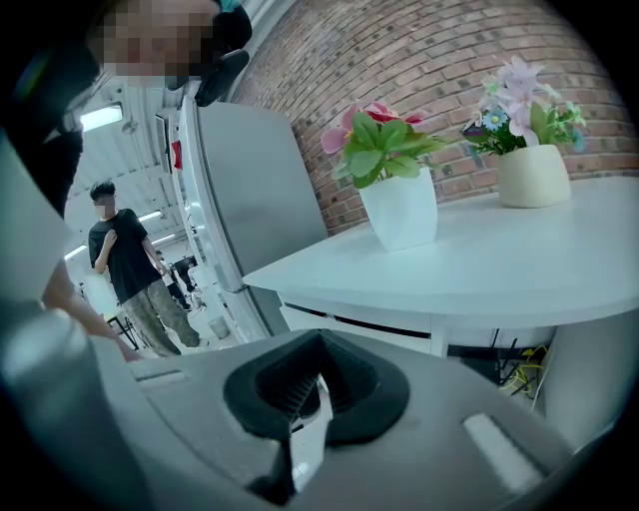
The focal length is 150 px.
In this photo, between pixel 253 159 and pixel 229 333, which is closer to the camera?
pixel 253 159

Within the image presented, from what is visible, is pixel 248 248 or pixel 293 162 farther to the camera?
pixel 293 162

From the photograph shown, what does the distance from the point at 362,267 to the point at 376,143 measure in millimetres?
103

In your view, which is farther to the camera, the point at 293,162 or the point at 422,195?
the point at 293,162

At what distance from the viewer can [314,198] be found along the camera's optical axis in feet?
2.550

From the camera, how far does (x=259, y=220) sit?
1.809ft

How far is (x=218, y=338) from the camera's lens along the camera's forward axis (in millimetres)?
1560

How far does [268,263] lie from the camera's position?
56.3cm

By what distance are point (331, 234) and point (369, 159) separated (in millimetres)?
809

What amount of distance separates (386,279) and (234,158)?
67.6cm

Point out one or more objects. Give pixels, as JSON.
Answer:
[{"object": "bystander", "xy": [125, 263]}]

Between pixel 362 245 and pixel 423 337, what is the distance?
0.489 ft

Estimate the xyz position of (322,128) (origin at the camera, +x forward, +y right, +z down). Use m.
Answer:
(0.652, 0.015, -0.671)

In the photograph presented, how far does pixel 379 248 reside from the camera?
177 mm

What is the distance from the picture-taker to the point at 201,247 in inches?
28.62

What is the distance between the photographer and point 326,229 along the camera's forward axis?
903mm

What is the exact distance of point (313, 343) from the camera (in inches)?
3.47

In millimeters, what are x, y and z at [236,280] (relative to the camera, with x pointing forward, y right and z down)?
(471, -285, 84)
